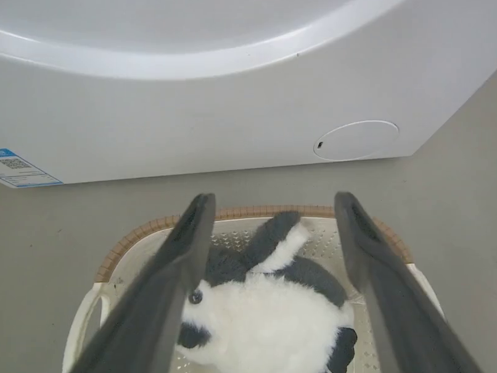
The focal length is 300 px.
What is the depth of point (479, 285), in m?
0.425
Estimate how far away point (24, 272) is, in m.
0.420
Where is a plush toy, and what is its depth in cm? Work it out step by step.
Location: (266, 329)
Edge pixels: (191, 360), (341, 285)
Apparent size = √((341 - 191)² + (360 - 285)²) = 168 px
Actual size ≈ 17.0 cm
Depth = focal length · actual size / apparent size = 300 · 17.0 / 168 = 30.4 cm
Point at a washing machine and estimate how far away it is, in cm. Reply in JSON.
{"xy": [82, 75], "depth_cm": 24.7}
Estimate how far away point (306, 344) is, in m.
0.283
